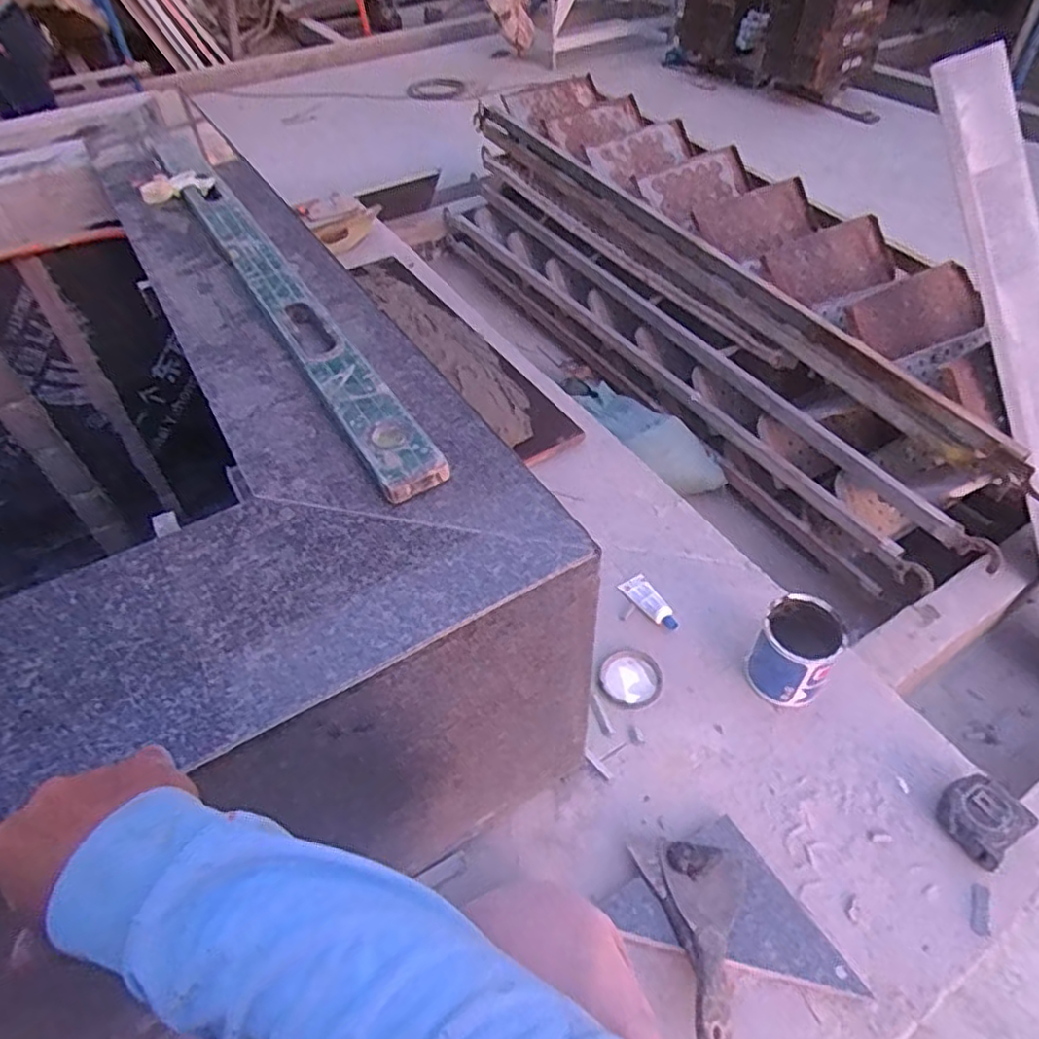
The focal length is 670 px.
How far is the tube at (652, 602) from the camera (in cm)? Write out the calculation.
Opposite edges: (628, 579), (674, 630)
Real size ≈ 10.5 cm
Size in pixels = sqrt((674 - 628)^2 + (630 - 579)^2) = 69 px
Distance from the camera = focal length * real size / size in pixels = 670 * 10.5 / 69 = 102.0 cm
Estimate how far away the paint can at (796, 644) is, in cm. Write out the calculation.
Opposite edges: (823, 601), (766, 701)
Real size ≈ 15.2 cm
Size in pixels = sqrt((823 - 766)^2 + (701 - 601)^2) = 115 px
Distance from the camera = focal length * real size / size in pixels = 670 * 15.2 / 115 = 88.6 cm
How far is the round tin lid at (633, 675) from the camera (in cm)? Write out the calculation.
Opposite edges: (597, 679), (662, 679)
Real size ≈ 9.2 cm
Size in pixels = 662 - 597 = 65 px
Distance from the camera = focal length * real size / size in pixels = 670 * 9.2 / 65 = 94.8 cm
